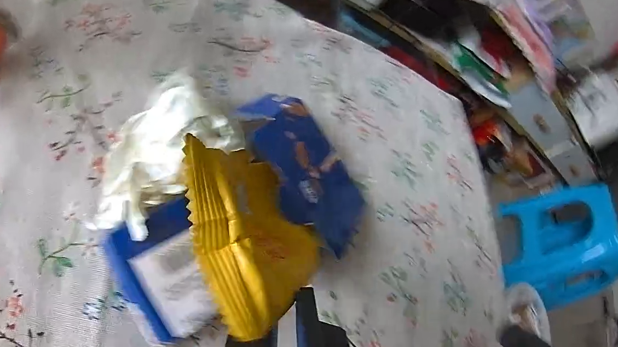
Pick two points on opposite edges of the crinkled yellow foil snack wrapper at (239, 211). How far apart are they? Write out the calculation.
Physical size ~ 6.4 cm
Endpoints: (211, 148), (285, 312)
Size in pixels = sqrt((285 - 211)**2 + (312 - 148)**2) = 180 px
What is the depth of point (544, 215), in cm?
114.4
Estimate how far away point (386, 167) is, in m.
0.284
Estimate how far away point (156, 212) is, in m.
0.145
